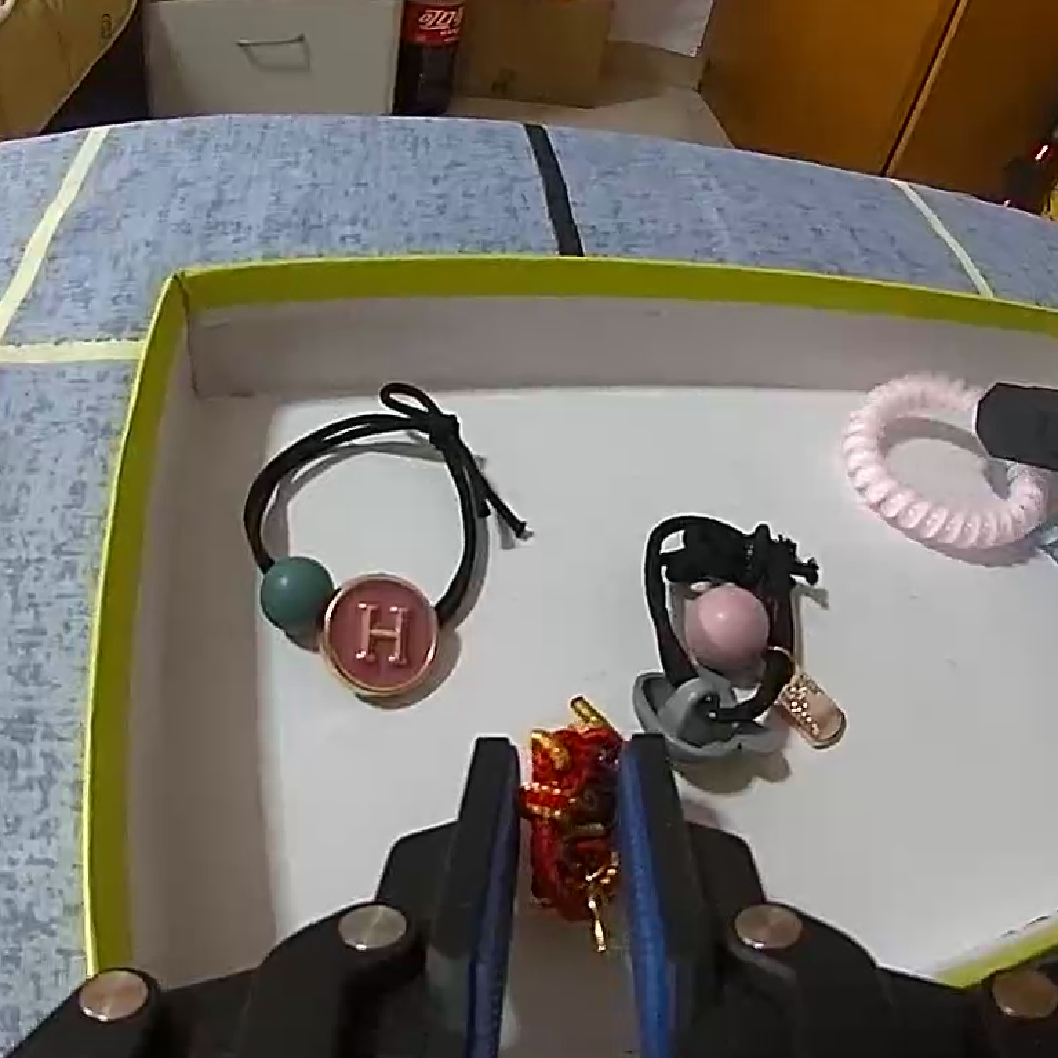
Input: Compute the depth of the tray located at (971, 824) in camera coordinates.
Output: 5.6 inches
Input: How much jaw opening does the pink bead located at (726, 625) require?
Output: 0.6 inches
